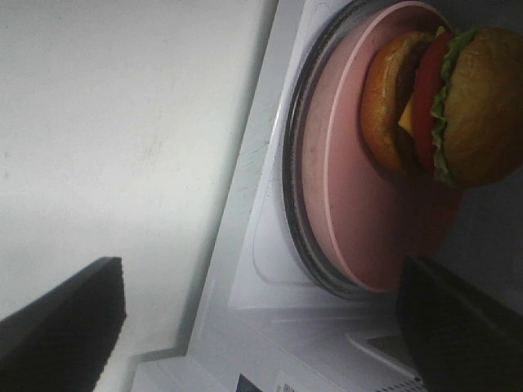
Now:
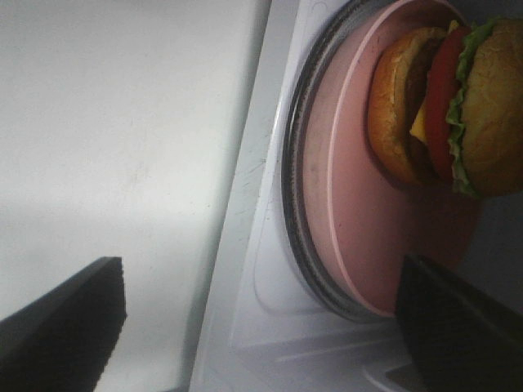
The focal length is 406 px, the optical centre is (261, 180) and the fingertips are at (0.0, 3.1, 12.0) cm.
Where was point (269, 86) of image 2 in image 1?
[274, 75]
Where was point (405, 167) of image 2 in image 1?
[393, 157]
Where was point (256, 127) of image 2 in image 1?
[261, 112]
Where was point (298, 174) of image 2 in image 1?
[297, 156]
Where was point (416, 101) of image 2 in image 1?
[405, 96]
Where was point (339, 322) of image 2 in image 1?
[328, 297]
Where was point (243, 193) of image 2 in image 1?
[247, 172]
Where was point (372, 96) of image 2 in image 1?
[366, 90]
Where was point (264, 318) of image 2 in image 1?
[261, 286]
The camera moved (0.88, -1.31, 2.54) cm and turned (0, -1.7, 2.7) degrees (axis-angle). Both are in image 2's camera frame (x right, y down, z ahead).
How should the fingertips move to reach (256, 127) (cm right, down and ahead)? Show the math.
In image 1: (261, 112)
Lens distortion: small
Corrected for the turn = (261, 112) rotated by (0, 1.7, -2.7) degrees = (270, 112)
Disparity in y = 112 - 127 = -15 px
Pixels from centre = 112 - 180 = -68 px
Depth = (focal length × move down - pixels from centre × move ahead) / disparity = (406 × (-1.31) - (-68) × 2.54) / (-15) = (-531.86 - (-172.72)) / (-15) = -359.14 / (-15) = 23.9 cm
Right of the camera = (x - centre x) × depth / focal length = (256 - 261) × 23.9 / 406 = -0.3 cm
Down from the camera = (y - centre y) × depth / focal length = (127 - 180) × 23.9 / 406 = -3.1 cm
From the fingertips = (right, down, depth) - fingertips = (-0.3, -3.1, 23.9) - (0.0, 3.1, 12.0) = (-0.3, -6.2, 11.9) cm
Between the fingers? no
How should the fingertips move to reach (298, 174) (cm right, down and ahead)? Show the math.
In image 1: (297, 156)
Lens distortion: small
Corrected for the turn = (297, 156) rotated by (0, 1.7, -2.7) degrees = (308, 154)
Disparity in y = 154 - 174 = -20 px
Pixels from centre = 154 - 180 = -26 px
Depth = (focal length × move down - pixels from centre × move ahead) / disparity = (406 × (-1.31) - (-26) × 2.54) / (-20) = (-531.86 - (-66.04)) / (-20) = -465.82 / (-20) = 23.3 cm
Right of the camera = (x - centre x) × depth / focal length = (298 - 261) × 23.3 / 406 = 2.1 cm
Down from the camera = (y - centre y) × depth / focal length = (174 - 180) × 23.3 / 406 = -0.3 cm
From the fingertips = (right, down, depth) - fingertips = (2.1, -0.3, 23.3) - (0.0, 3.1, 12.0) = (2.1, -3.4, 11.3) cm
Between the fingers? no
